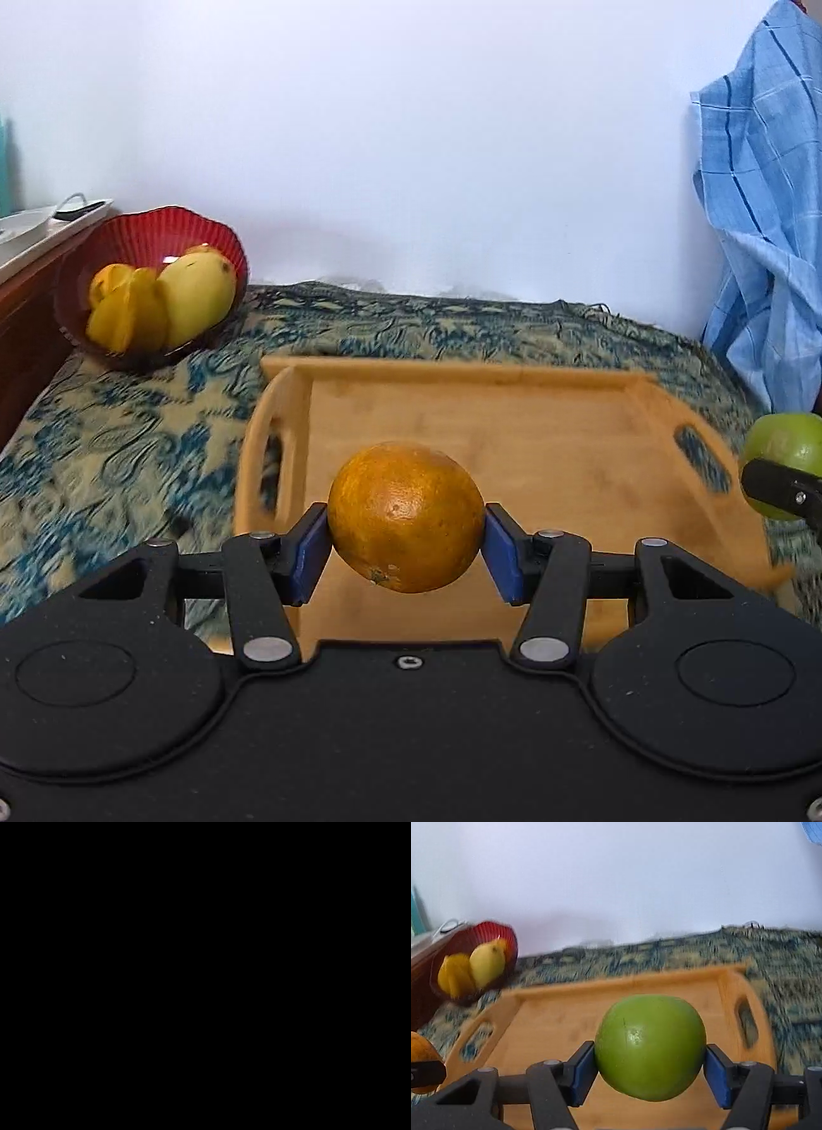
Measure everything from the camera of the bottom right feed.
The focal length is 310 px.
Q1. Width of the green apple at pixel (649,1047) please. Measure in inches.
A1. 1.9

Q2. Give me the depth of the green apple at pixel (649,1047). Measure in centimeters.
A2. 11.6

